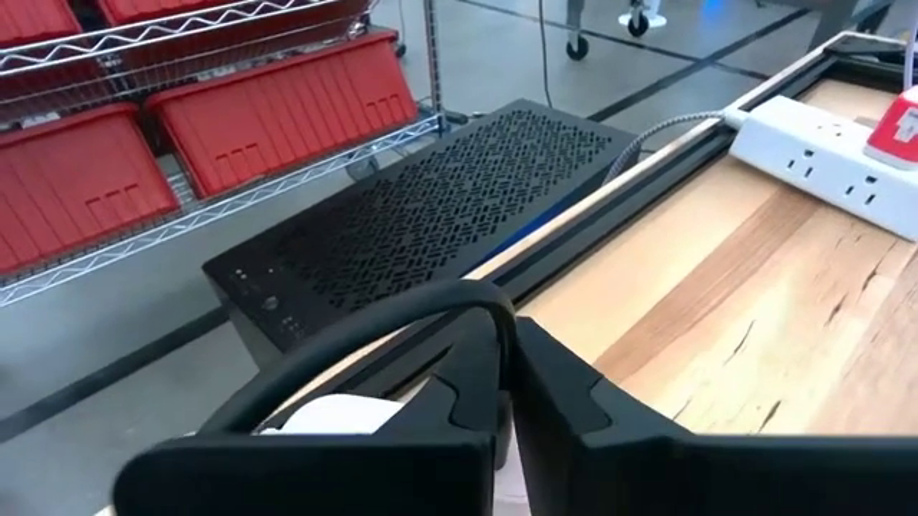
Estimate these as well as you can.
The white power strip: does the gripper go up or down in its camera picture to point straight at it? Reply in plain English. It has to go up to point at the white power strip.
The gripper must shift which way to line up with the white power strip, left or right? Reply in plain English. Easy: right.
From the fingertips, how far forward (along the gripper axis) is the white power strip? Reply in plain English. I'd say 241mm.
